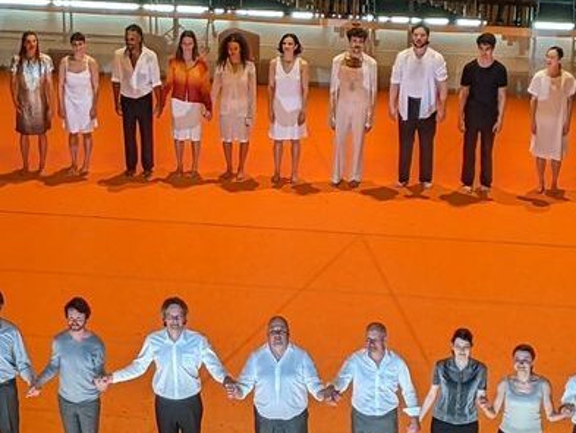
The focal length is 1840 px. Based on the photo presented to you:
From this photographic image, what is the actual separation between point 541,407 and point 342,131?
4798 mm

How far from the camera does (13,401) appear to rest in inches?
409

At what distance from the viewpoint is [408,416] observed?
10180 mm

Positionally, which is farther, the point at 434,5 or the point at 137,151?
the point at 434,5

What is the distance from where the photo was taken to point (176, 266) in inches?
514

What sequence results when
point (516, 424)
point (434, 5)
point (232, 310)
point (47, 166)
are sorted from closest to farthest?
point (516, 424) < point (232, 310) < point (47, 166) < point (434, 5)

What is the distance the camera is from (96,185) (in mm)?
14371

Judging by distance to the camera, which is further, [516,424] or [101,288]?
[101,288]

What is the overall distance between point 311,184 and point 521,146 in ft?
6.71

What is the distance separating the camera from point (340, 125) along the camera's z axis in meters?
14.3

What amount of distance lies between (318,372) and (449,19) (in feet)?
20.5

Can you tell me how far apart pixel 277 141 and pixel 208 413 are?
11.7 feet

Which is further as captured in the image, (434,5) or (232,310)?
(434,5)

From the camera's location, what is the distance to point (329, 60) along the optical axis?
1726 cm

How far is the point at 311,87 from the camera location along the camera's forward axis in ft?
56.0

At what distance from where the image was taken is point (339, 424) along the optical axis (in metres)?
11.3

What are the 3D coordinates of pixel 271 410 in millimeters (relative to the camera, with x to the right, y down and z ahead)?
(-87, 1063, 10108)

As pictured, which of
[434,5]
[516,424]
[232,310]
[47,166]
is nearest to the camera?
[516,424]

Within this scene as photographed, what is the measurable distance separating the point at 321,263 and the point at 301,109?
1.61 meters

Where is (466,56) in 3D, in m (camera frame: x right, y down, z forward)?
(1.62, -1.45, 16.98)

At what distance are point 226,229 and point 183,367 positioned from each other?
3621mm

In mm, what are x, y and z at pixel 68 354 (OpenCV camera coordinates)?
(-1217, 762, 10142)

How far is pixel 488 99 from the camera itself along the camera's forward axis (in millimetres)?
14122
